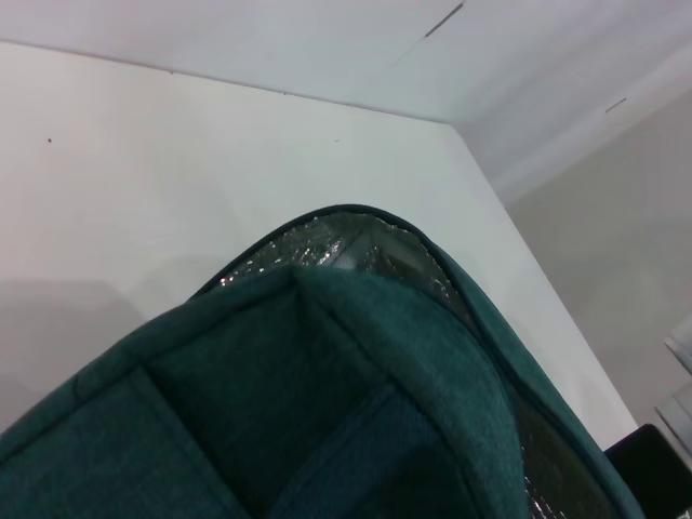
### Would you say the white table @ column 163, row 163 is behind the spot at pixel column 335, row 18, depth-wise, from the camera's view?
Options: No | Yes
No

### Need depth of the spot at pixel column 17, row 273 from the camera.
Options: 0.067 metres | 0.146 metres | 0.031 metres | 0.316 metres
0.316 metres

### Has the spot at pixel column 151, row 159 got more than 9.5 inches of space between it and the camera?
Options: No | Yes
Yes

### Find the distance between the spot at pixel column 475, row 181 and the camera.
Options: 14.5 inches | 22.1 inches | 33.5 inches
33.5 inches

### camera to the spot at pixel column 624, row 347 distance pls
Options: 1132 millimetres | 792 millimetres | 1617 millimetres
1617 millimetres

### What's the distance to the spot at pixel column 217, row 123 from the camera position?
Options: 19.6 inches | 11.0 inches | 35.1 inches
19.6 inches

